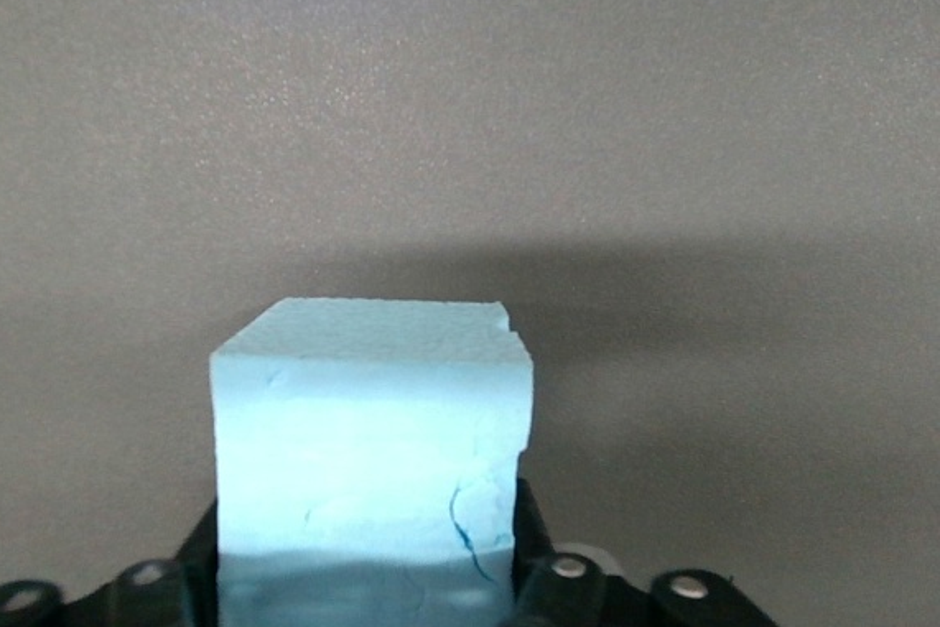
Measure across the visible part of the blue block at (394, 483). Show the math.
Real span ≈ 5.2 cm
Edge pixels: (217, 478), (514, 487)
Span in the image = sqrt((514 - 217)^2 + (487 - 478)^2) = 297 px
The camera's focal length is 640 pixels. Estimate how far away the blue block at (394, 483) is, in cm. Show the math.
Distance from the camera = focal length * real span / span in the image = 640 * 5.2 / 297 = 11.2 cm
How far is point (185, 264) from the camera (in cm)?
16.8
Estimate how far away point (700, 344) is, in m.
0.166
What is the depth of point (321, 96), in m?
0.160
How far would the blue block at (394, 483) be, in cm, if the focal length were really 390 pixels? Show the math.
Distance from the camera = focal length * real span / span in the image = 390 * 5.2 / 297 = 6.8 cm
